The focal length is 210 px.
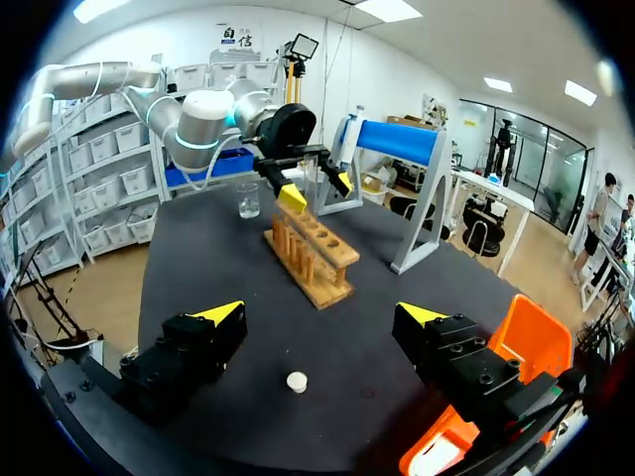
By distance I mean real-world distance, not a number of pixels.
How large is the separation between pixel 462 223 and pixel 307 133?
2812 mm

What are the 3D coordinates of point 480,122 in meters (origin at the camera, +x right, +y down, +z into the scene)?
(4.235, -2.914, 3.790)

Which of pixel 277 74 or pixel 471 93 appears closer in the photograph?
pixel 277 74

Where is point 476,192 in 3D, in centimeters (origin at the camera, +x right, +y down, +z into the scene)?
(240.9, -60.5, 256.4)

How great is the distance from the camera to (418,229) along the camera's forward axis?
0.348 meters

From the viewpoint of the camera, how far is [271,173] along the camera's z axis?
0.282 meters

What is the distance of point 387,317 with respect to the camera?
0.962 ft

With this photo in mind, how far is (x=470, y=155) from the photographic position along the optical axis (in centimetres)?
437.8

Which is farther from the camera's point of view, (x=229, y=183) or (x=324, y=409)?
(x=229, y=183)

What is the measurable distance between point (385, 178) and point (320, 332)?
2939mm

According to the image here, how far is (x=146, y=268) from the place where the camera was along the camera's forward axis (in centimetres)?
33.5

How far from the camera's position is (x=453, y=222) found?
87.94 inches

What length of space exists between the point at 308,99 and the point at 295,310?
8.831 ft

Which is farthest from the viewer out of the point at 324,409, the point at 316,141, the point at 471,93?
the point at 471,93

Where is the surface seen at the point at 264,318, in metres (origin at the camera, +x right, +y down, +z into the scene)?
(-0.086, 0.130, 0.286)

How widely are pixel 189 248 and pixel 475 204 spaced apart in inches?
133.01

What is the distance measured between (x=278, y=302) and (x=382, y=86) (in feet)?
11.975

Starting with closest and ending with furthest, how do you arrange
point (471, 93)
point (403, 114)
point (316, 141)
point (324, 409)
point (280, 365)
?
point (324, 409) < point (280, 365) < point (316, 141) < point (403, 114) < point (471, 93)

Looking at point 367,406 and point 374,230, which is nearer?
point 367,406

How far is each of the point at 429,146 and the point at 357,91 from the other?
301.0 cm

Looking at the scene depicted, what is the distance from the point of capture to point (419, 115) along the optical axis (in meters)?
3.464

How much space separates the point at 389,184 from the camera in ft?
10.391

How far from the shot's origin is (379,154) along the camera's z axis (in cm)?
328.5
